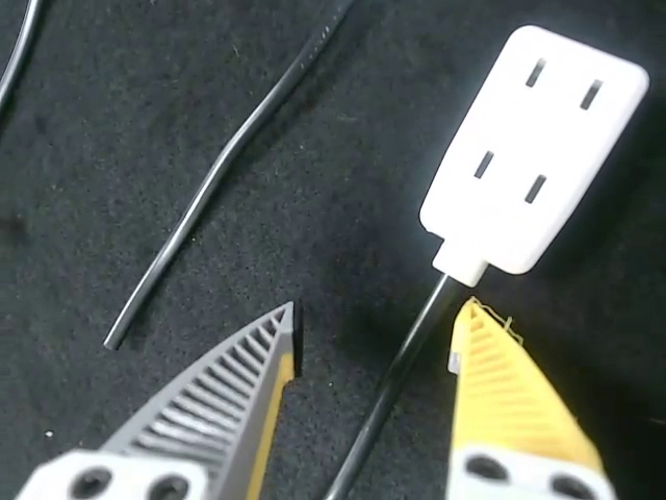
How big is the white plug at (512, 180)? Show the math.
True span ≈ 5.8 cm
Edges: (458, 279), (587, 46)
Apparent span = √((587 − 458)² + (279 − 46)²) = 266 px
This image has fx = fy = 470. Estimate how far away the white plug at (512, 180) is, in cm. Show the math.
Distance = focal length × true span / apparent span = 470 × 5.8 / 266 = 10.2 cm
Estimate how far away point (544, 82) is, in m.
0.103
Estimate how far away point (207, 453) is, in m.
0.076
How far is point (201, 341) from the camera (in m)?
0.149
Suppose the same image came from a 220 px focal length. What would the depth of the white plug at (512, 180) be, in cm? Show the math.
Distance = focal length × true span / apparent span = 220 × 5.8 / 266 = 4.8 cm
